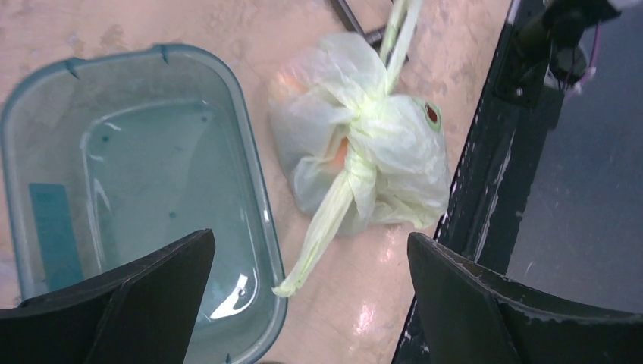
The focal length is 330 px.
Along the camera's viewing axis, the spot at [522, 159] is 48.3cm out.
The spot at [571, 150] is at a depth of 49.4cm.
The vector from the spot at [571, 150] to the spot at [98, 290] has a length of 60.4cm.
